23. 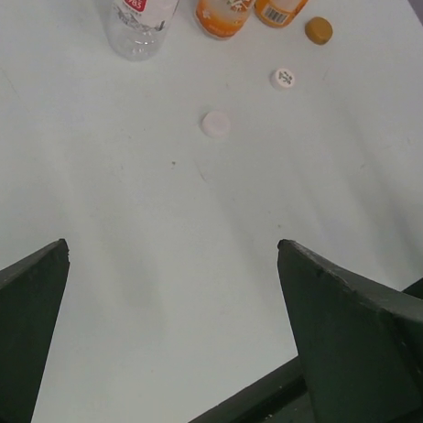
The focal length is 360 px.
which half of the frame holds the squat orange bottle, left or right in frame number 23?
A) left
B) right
B

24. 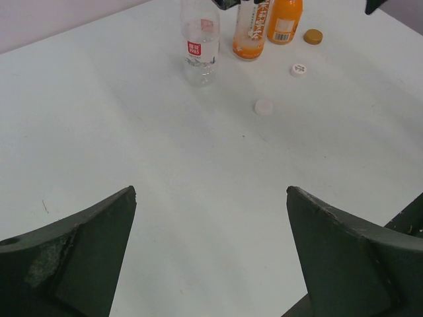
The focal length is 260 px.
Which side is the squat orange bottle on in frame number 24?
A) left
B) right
B

